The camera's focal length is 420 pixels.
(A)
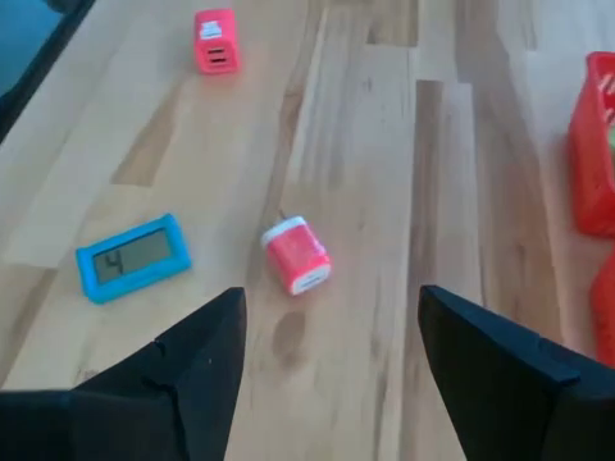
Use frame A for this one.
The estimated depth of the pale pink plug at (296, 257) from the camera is 23 centimeters.
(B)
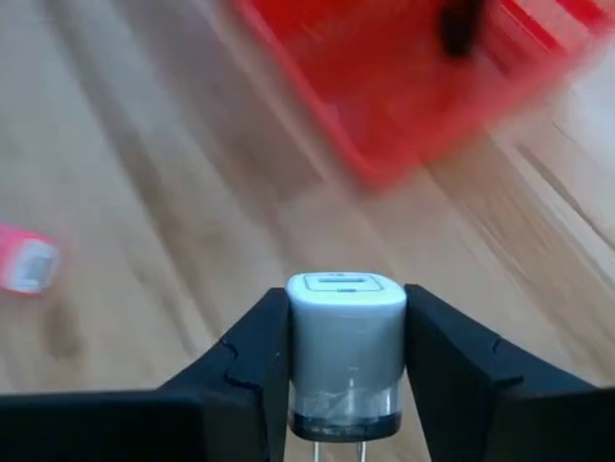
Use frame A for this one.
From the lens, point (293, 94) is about 33 centimeters away.
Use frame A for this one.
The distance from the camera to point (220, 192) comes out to 29 centimeters.
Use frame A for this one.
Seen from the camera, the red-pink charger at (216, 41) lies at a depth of 32 centimeters.
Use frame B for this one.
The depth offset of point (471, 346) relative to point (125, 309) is -14 centimeters.
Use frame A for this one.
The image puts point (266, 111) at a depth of 33 centimeters.
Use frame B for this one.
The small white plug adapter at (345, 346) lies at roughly 10 centimeters from the camera.
